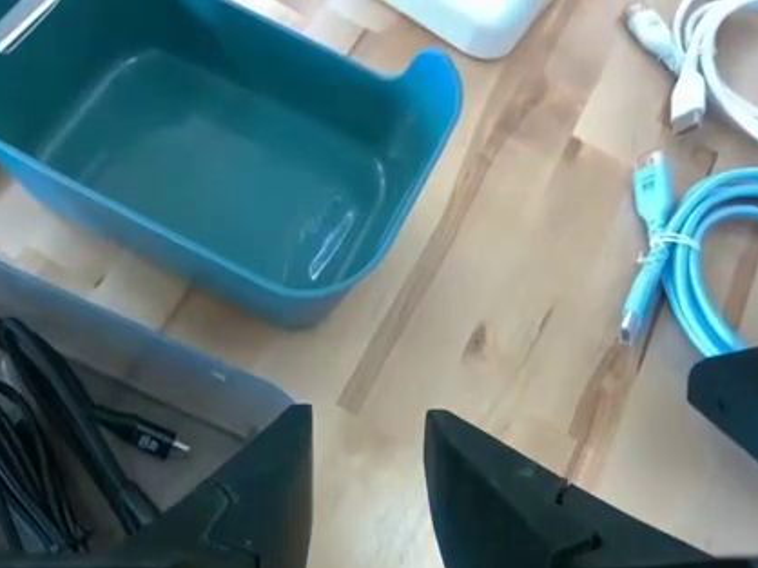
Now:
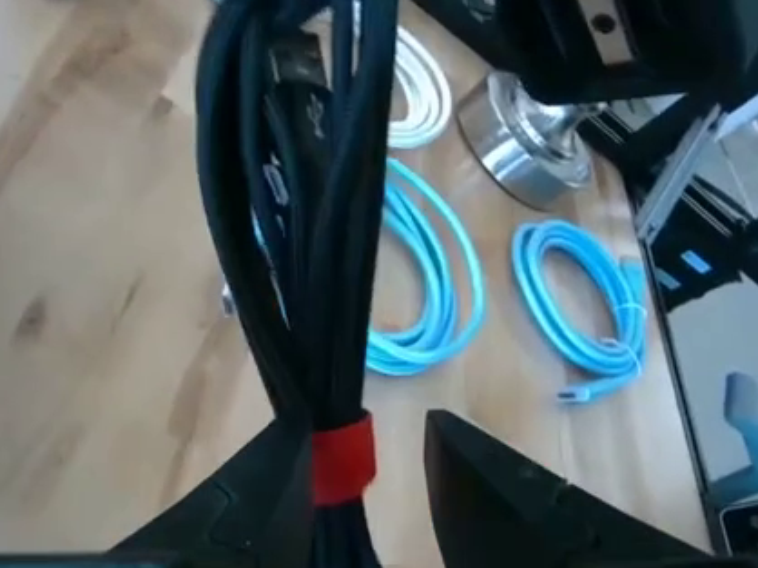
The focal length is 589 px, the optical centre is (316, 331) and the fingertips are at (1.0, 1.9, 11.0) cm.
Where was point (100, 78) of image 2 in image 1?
[523, 130]
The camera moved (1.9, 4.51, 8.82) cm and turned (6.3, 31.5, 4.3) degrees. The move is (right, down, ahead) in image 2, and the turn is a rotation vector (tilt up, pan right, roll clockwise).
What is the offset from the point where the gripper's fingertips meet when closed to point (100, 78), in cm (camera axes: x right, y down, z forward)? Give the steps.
Match in image 1: (523, 130)
Lens distortion: small
With the camera's turn undone = (523, 130) rotated by (-6.3, -31.5, -4.3) degrees = (176, 204)
Shift in y = 204 − 78 = 126 px
Pixels from centre = 204 − 331 = -127 px
Depth = (focal length × move down − pixels from centre × move ahead) ÷ shift = (589 × 4.51 − (-127) × 8.82) ÷ 126 = (2656.39 − (-1120.14)) ÷ 126 = 3776.53 ÷ 126 = 30.0 cm
Right of the camera ≈ -11.1 cm
Down from the camera ≈ -13.0 cm
From the fingertips = (right, down, depth) − fingertips = (-11.1, -13.0, 30.0) − (1.0, 1.9, 11.0) = (-12.1, -14.9, 19.0) cm
Would closing now pinch that exact spot? no
